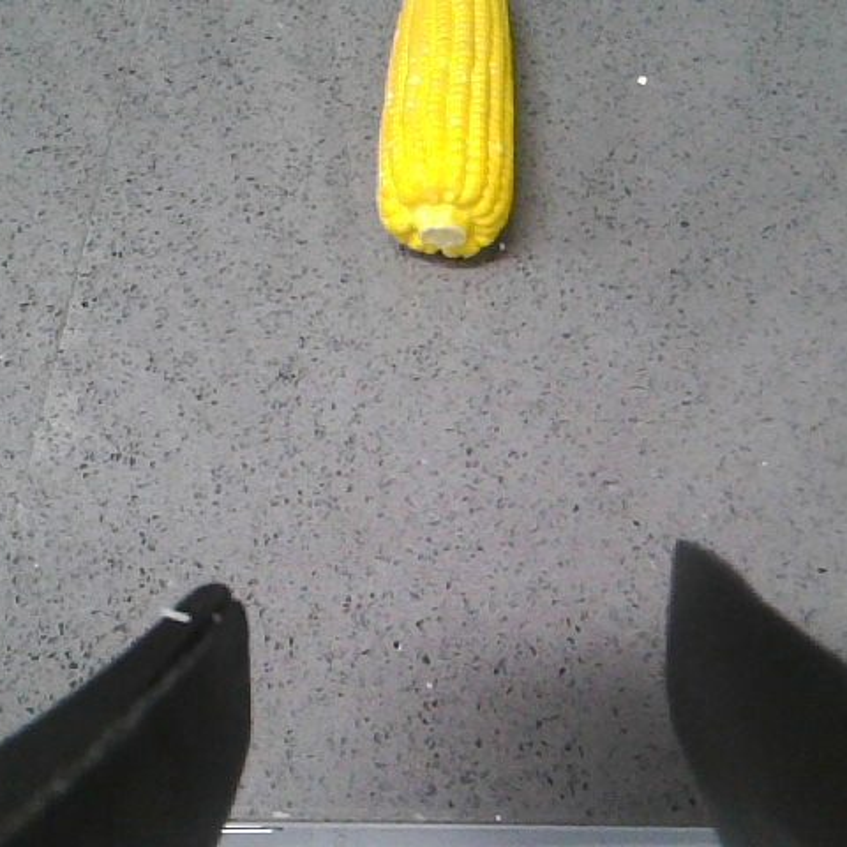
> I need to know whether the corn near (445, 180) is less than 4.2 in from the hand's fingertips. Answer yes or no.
No
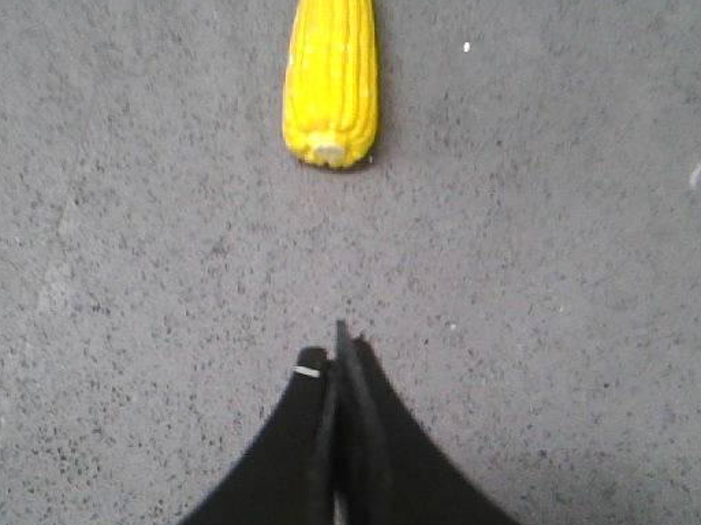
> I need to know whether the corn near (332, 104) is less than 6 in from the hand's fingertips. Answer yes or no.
No
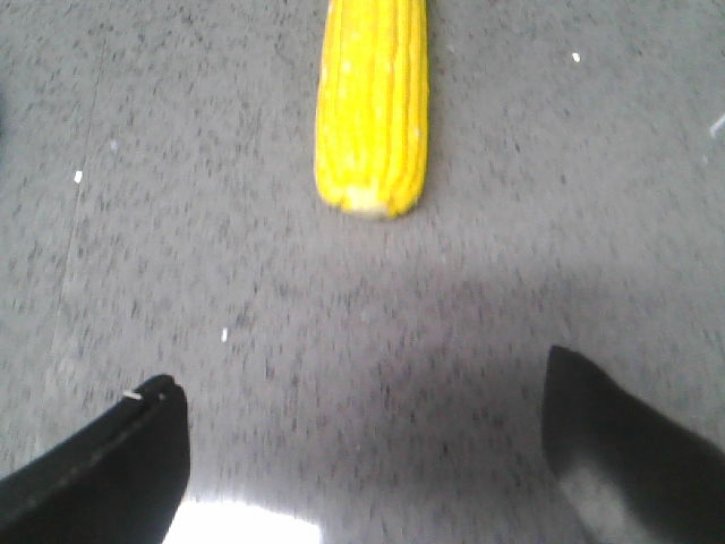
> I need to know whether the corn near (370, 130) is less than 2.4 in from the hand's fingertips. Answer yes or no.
No
